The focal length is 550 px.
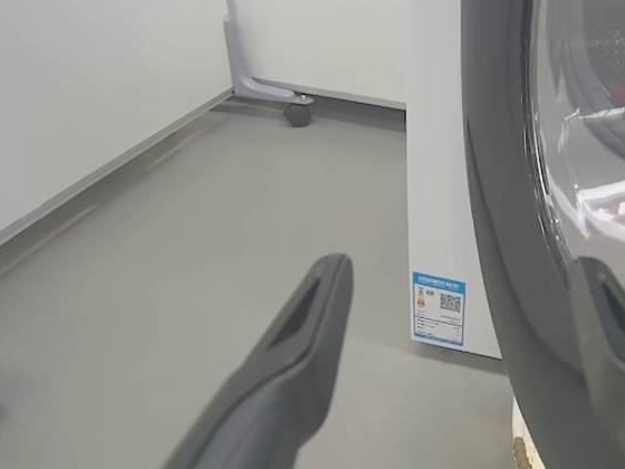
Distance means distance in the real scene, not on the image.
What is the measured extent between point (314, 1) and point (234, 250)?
0.51 meters

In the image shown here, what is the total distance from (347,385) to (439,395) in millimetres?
108

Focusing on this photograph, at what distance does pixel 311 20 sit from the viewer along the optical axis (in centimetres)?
109.4

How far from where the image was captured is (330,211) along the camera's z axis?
0.97 metres

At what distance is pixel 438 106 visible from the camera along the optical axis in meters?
0.48

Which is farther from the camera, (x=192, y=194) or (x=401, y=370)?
(x=192, y=194)

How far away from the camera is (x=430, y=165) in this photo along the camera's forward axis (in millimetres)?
523

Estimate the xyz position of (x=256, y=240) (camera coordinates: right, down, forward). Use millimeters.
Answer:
(-83, 11, 926)

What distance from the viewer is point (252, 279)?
0.85m

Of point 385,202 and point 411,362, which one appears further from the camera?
point 385,202

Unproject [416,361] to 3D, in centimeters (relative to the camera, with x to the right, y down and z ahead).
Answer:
(12.8, 15.9, 68.1)

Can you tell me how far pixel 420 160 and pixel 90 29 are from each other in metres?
0.64

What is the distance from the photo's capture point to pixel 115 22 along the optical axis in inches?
37.45

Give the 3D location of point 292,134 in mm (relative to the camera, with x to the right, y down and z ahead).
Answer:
(-40, -215, 1231)

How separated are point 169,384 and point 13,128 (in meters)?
0.43

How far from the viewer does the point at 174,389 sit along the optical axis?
0.70 metres

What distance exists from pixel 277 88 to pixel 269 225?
418mm

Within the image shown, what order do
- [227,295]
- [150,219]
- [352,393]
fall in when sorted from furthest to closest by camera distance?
[150,219]
[227,295]
[352,393]

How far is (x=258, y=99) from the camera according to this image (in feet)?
4.35

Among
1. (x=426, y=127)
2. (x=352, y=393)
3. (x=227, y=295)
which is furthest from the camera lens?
(x=227, y=295)

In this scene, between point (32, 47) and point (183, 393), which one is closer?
point (183, 393)

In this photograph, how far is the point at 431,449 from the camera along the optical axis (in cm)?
58.0

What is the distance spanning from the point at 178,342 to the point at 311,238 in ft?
0.83
